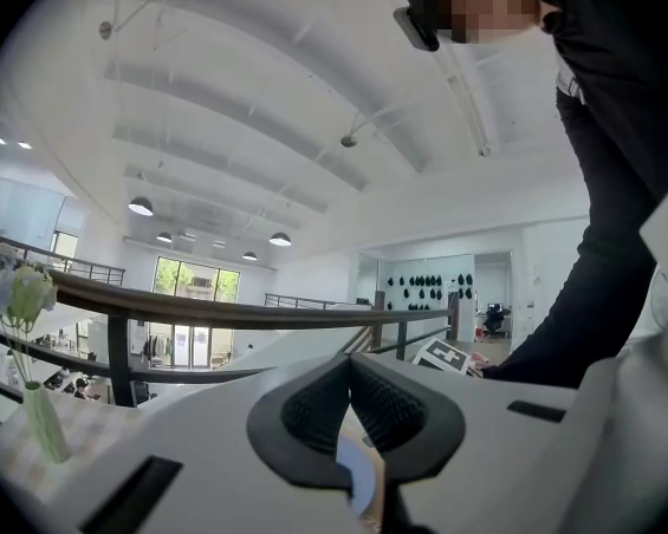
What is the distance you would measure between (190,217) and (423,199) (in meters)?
7.089

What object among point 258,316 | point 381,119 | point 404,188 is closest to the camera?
point 258,316

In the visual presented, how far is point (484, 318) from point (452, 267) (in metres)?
3.357

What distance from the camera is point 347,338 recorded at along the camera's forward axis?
108.93 inches

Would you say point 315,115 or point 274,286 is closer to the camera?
point 315,115

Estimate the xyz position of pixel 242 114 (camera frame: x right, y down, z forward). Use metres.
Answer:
(-1.528, -2.486, 2.245)

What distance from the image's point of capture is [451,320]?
205.2 cm

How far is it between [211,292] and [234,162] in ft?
17.393

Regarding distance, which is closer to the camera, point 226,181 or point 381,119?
point 381,119

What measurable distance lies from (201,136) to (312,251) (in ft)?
12.815

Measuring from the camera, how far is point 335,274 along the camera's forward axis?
468.1cm

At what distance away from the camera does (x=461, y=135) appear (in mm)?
2026

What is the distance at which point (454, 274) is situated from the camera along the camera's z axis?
387.4 cm

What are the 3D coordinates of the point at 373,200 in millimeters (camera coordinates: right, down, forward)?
(858, -1500, 3795)

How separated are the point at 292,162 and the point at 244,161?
1122 mm

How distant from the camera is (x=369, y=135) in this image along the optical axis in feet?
8.181

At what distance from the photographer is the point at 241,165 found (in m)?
3.573

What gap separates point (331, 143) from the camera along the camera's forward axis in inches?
114.11

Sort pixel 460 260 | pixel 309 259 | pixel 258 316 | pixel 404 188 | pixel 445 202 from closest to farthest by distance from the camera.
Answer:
pixel 258 316 → pixel 445 202 → pixel 404 188 → pixel 460 260 → pixel 309 259

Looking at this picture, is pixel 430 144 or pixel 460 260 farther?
pixel 460 260

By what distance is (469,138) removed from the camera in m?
2.027

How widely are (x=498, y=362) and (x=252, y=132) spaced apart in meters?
4.404

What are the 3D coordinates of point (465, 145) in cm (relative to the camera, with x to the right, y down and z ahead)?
(214.3, -204.2, 219.1)
